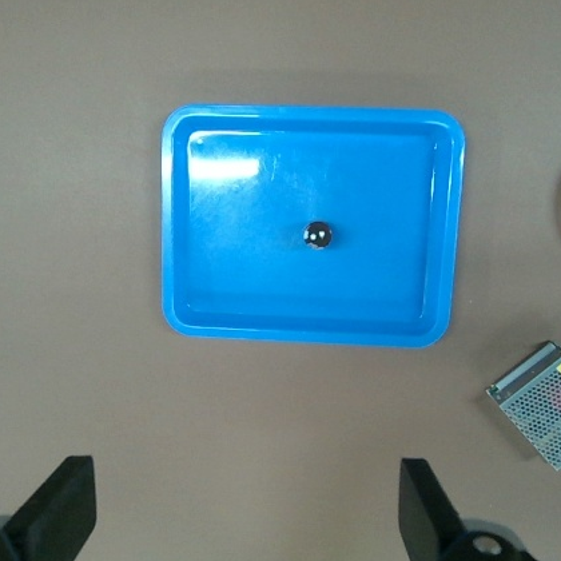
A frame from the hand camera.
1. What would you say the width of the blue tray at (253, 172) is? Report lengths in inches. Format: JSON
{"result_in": 13.1}
